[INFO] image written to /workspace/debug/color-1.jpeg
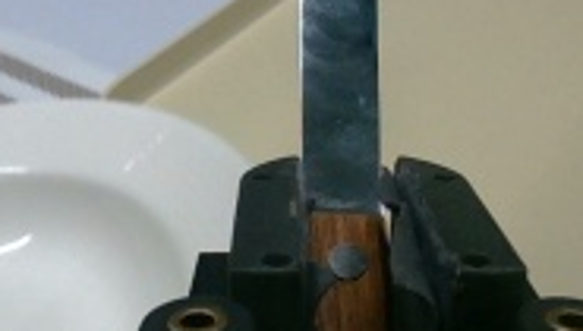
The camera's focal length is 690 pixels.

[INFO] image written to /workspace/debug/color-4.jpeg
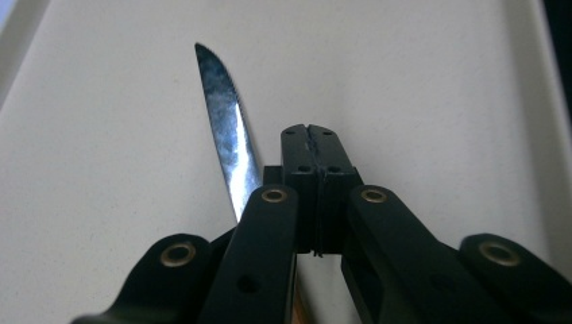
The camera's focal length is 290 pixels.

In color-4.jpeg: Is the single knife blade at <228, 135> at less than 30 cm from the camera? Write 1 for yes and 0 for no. 1
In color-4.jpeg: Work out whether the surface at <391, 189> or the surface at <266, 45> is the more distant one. Probably the surface at <266, 45>.
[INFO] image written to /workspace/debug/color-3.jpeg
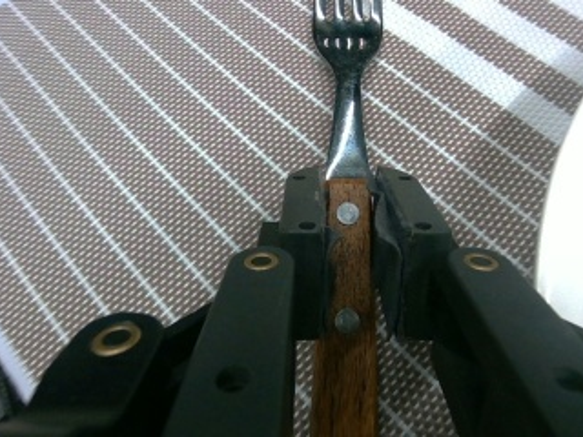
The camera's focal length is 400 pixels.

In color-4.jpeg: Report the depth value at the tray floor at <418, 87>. Somewhere near 11.7 cm.
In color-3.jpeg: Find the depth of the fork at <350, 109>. The camera is 11.9 cm from the fork at <350, 109>.
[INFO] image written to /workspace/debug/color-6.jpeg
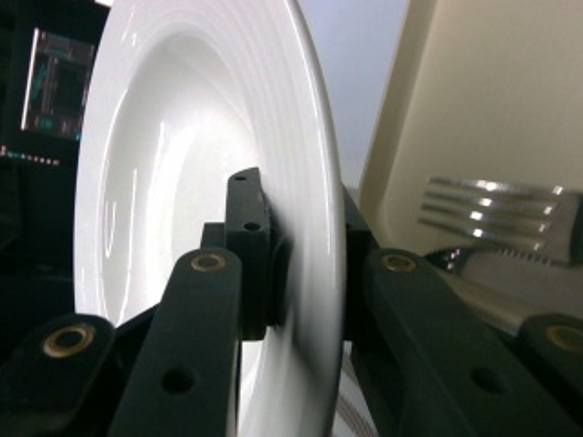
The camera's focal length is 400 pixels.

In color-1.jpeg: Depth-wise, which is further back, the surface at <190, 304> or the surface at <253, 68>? The surface at <253, 68> is the more distant one.
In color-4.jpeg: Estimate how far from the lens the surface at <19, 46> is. About 17.6 cm.
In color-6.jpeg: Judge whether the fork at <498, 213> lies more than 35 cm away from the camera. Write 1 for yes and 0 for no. 0
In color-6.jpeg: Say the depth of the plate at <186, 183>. 19.9 cm from the camera.
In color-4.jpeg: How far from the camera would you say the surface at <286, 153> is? I'd say 9.1 cm.
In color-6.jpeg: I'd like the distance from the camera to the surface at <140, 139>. Approximately 20.7 cm.
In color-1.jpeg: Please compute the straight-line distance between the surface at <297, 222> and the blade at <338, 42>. Roughly 3.4 cm in a straight line.
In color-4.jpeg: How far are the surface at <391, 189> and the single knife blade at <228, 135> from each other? Looks like 7.0 cm.
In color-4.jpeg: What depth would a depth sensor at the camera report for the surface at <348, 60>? Close to 12.8 cm.
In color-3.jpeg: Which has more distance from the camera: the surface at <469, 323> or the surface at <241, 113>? It would be the surface at <241, 113>.
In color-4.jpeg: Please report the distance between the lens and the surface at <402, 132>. 11.2 cm from the camera.
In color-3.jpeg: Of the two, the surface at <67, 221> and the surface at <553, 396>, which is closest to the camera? The surface at <553, 396>, by the look of it.
